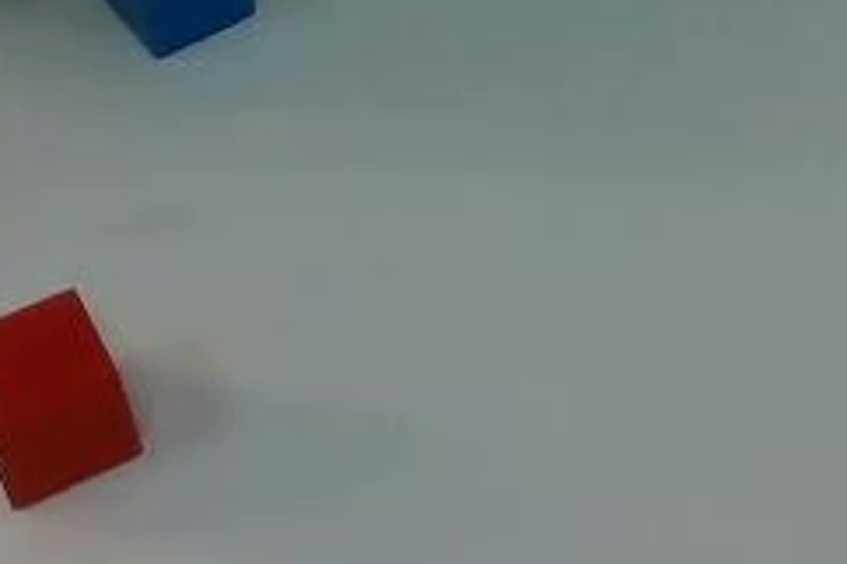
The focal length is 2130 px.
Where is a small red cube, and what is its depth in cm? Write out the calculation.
Pixel: (40, 380)
Endpoints: (12, 312), (80, 477)
Size in the image = sqrt((80 - 12)**2 + (477 - 312)**2) = 178 px
Real size ~ 3.8 cm
Depth = focal length * real size / size in the image = 2130 * 3.8 / 178 = 45.5 cm
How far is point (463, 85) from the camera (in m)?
0.525
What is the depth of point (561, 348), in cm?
47.4
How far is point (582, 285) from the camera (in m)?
0.484
